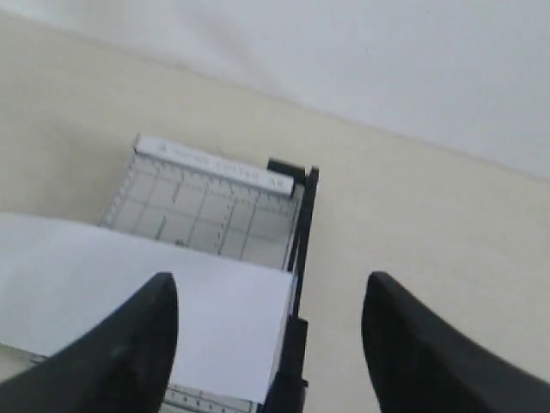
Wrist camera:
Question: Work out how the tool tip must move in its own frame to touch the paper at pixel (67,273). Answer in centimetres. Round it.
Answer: 17 left; 12 down; 21 forward

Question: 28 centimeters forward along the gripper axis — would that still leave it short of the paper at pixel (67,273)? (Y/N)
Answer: N

